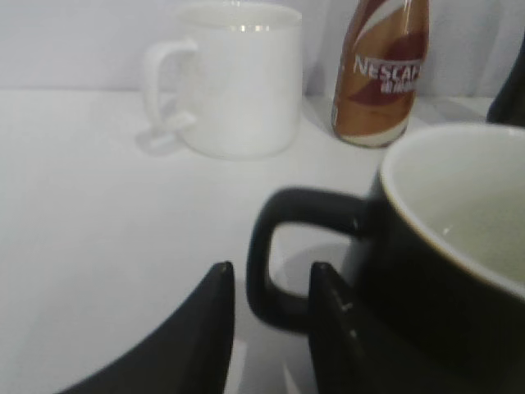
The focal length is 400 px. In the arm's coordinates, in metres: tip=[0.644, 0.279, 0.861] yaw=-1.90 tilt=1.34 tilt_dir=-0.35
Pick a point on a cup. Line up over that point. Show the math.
Cup: pixel (436, 258)
Where the gripper would land: (261, 379)
Offset right in the image ≈ 0.030 m
Offset up in the image ≈ -0.018 m (measured in the arm's xy plane; from this camera angle, the point appears above the landing spot)
Image right, in the arm's axes = (cos(yaw), sin(yaw)) = (cos(-1.90), sin(-1.90)) = (-0.323, -0.946)
Image up, in the arm's axes = (-sin(yaw), cos(yaw)) = (0.946, -0.323)
Move = offset right × image right + offset up × image up = 0.030 × (-0.323, -0.946) + (-0.018) × (0.946, -0.323) = (-0.027, -0.023) m
Target = tip + move = (0.644, 0.279) + (-0.027, -0.023) = (0.617, 0.256) m
Length of the move = √((-0.027)² + (-0.023)²) = 0.035 m
Lined up to begin with (within 0.02 m)? 0.035 ≥ 0.02, so no
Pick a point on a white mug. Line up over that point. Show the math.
White mug: pixel (239, 92)
Where the gripper would land: (261, 379)
Offset right in the image ≈ -0.018 m
Offset up in the image ≈ 0.158 m
Image right, in the arm's axes = (cos(yaw), sin(yaw)) = (cos(-1.90), sin(-1.90)) = (-0.323, -0.946)
Image up, in the arm's axes = (-sin(yaw), cos(yaw)) = (0.946, -0.323)
Move = offset right × image right + offset up × image up = -0.018 × (-0.323, -0.946) + 0.158 × (0.946, -0.323) = (0.155, -0.034) m
Target = tip + move = (0.644, 0.279) + (0.155, -0.034) = (0.799, 0.245) m
Length of the move = √(0.155² + (-0.034)²) = 0.159 m
Lined up to begin with (within 0.02 m)? 0.159 ≥ 0.02, so no
